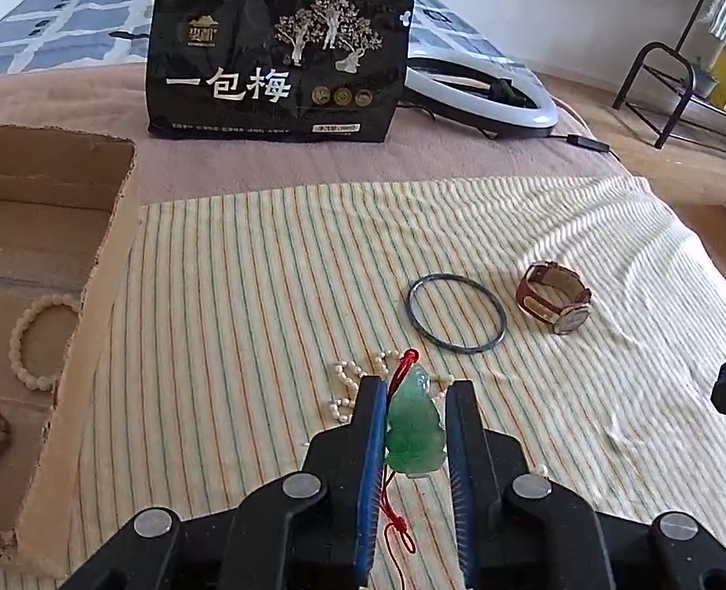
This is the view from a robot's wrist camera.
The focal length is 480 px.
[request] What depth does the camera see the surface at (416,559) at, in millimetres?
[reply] 210 millimetres from the camera.
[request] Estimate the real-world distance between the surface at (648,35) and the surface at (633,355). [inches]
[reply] Estimated: 87.4 inches.
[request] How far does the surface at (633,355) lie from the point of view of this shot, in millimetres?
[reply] The surface at (633,355) sits about 331 millimetres away.
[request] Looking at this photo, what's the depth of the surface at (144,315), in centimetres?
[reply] It's about 27.0 centimetres away.
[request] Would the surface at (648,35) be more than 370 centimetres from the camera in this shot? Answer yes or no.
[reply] no
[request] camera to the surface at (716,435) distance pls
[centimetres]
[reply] Around 28.9 centimetres.
